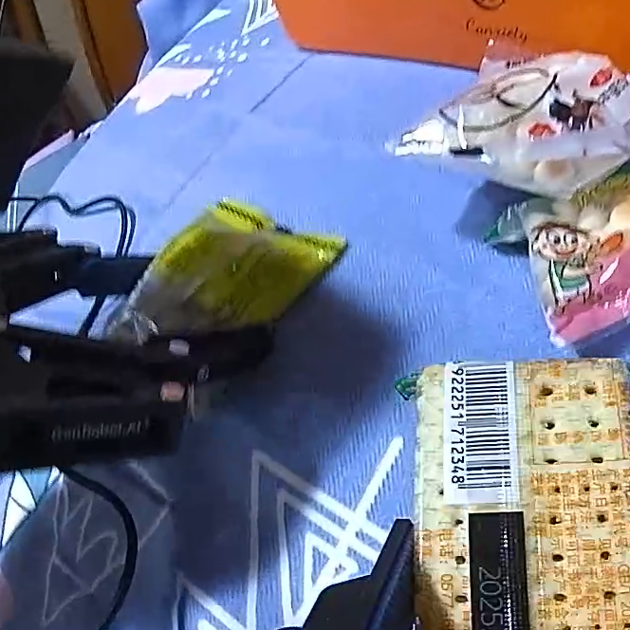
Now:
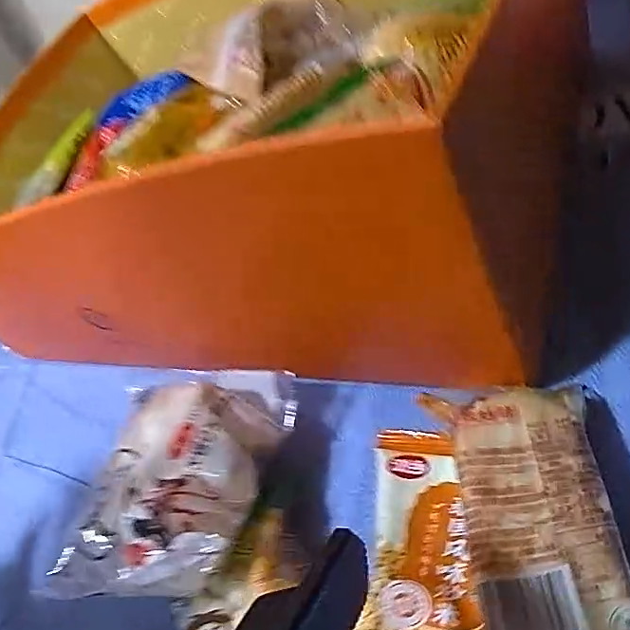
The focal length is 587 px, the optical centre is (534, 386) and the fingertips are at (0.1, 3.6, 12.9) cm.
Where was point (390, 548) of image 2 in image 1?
out of view
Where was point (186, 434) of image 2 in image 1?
[604, 74]
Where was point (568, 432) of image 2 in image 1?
out of view
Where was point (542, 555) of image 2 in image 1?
out of view
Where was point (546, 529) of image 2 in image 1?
out of view
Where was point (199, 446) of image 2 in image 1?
[614, 87]
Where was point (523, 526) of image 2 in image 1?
out of view
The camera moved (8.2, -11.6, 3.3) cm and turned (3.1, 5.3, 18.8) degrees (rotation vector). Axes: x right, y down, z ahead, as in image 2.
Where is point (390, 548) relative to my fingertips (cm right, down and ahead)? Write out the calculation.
Match in image 1: out of view, so can't triangulate
Depth by eye: about 16.7 cm
Right of the camera: about -4.3 cm
Down from the camera: about 4.8 cm
Offset = (right, down, depth) - fingertips = (-4.3, 4.8, 16.7) - (0.1, 3.6, 12.9) = (-4.4, 1.2, 3.8) cm
Is that point where the fingertips would close? no
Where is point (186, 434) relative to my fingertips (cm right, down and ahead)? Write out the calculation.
Match in image 1: (604, 74)
Lens distortion: too large to triangulate
Depth by eye: about 15.9 cm
Right of the camera: about -10.8 cm
Down from the camera: about 1.5 cm
Offset = (right, down, depth) - fingertips = (-10.8, 1.5, 15.9) - (0.1, 3.6, 12.9) = (-10.9, -2.1, 3.0) cm
Is that point where the fingertips would close? no
